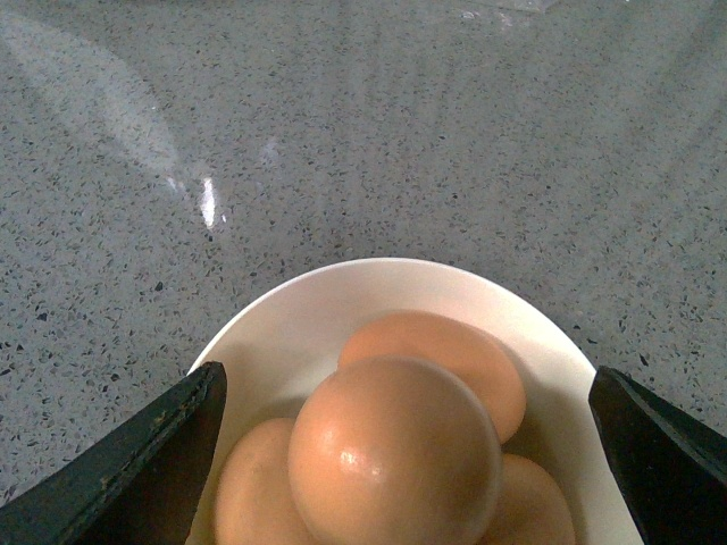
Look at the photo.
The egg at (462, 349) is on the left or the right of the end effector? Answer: right
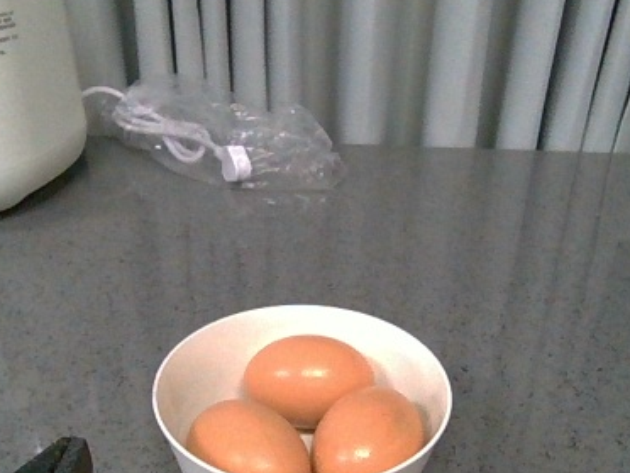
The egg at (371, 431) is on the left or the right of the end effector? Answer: right
